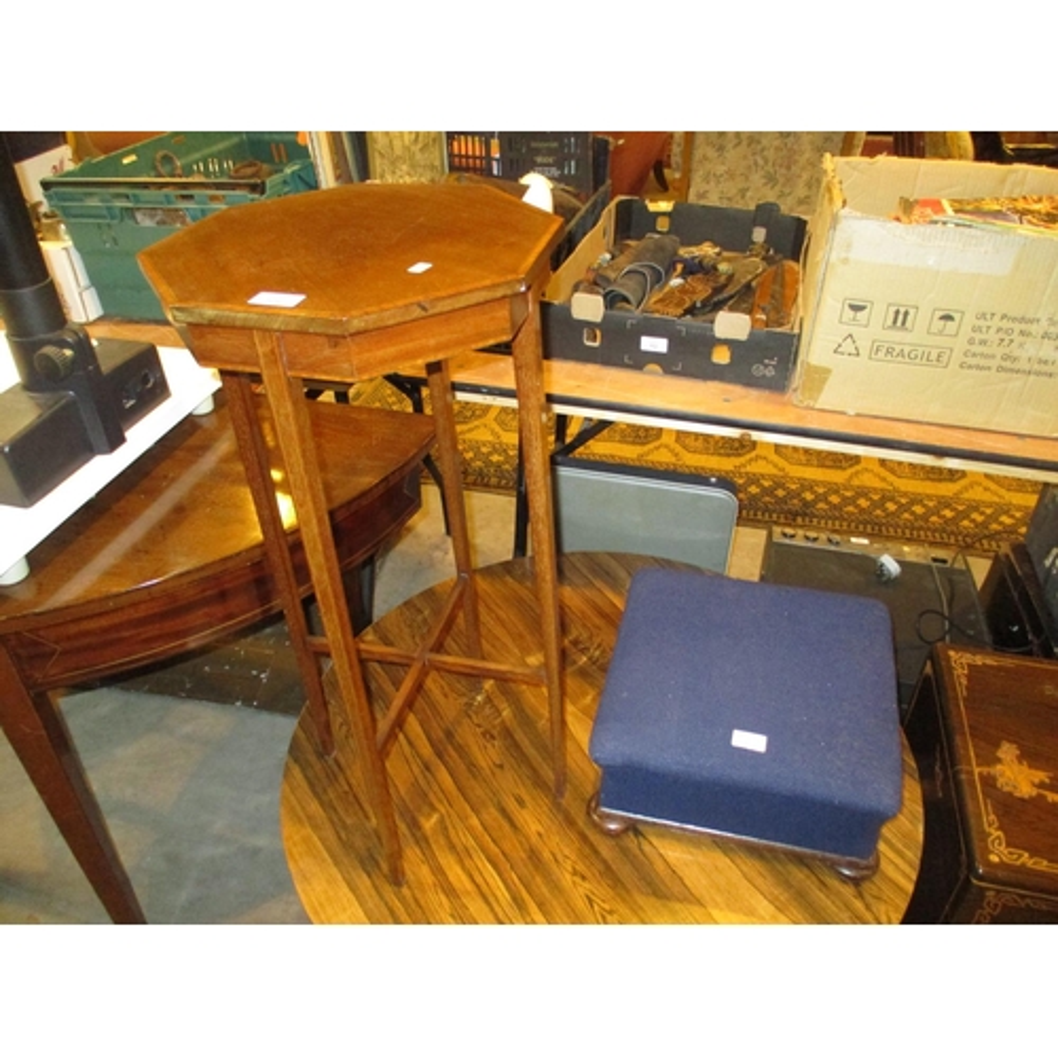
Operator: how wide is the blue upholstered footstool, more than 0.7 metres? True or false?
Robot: false
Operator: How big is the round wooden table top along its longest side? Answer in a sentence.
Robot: At its longest, the round wooden table top measures roughly 0.86 metres.
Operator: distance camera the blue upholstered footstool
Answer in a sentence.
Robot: Measured from the camera, the blue upholstered footstool is 1.54 metres away.
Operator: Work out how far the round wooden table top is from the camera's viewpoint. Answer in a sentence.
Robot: The round wooden table top sits 1.65 metres from the camera.
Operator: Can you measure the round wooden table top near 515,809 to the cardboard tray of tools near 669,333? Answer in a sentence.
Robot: As the crow flies, the round wooden table top near 515,809 to the cardboard tray of tools near 669,333 is 0.82 metres.
